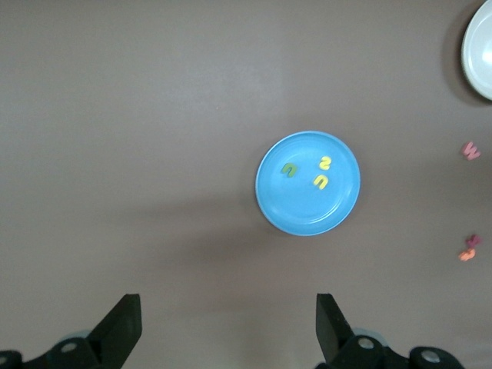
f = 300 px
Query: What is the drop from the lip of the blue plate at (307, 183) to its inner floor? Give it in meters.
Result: 0.02 m
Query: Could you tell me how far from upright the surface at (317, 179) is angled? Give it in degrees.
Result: 86°
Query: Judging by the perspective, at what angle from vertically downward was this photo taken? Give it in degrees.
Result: 10°
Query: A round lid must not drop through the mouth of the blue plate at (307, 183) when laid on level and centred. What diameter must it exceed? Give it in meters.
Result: 0.19 m
